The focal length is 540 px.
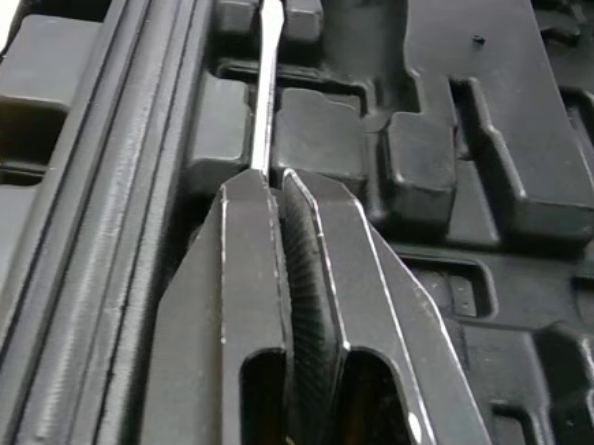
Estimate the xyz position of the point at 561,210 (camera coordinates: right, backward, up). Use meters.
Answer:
(0.060, -0.127, 0.003)

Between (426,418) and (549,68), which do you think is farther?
(549,68)

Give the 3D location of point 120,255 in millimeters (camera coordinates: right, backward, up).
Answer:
(-32, -95, -6)

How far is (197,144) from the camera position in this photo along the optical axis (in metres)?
0.119

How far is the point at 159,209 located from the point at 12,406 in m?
0.043

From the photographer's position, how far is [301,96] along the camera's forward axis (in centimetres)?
13.4

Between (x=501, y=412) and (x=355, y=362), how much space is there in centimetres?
6.2

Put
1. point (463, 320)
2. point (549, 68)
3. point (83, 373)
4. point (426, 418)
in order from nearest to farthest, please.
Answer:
point (426, 418) → point (83, 373) → point (463, 320) → point (549, 68)

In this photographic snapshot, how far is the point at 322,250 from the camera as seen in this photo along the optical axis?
0.229 ft

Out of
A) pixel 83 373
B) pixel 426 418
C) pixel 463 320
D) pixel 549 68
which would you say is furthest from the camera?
pixel 549 68

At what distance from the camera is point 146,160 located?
0.355 ft

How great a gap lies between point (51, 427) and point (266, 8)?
4.87 inches

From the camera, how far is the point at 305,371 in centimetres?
6.7

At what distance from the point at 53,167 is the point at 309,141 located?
5.7cm

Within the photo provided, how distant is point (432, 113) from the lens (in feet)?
0.453

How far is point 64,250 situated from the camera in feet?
0.303

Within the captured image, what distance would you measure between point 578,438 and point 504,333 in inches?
0.90

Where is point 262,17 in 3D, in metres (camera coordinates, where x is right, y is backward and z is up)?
(-0.010, -0.152, 0.059)

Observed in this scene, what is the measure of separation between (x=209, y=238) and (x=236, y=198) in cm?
1.0

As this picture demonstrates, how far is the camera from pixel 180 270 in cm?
7.2

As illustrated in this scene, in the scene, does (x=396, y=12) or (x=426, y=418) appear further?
(x=396, y=12)

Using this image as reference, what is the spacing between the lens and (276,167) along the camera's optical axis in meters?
0.119
